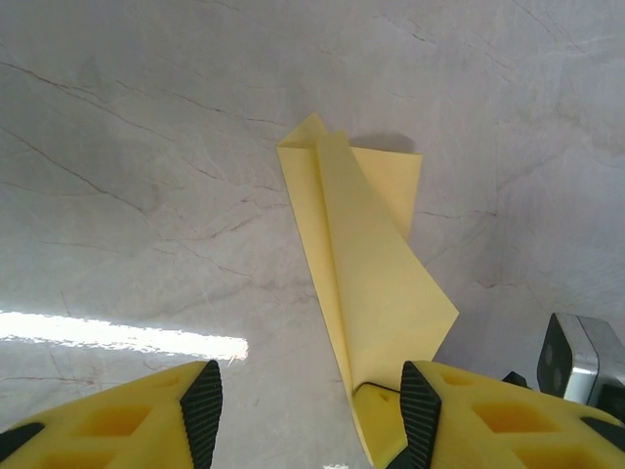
the yellow sheet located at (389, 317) left/right of gripper: right
forward distance from fingertips along the gripper's pointing direction to the yellow sheet: 7.5 centimeters
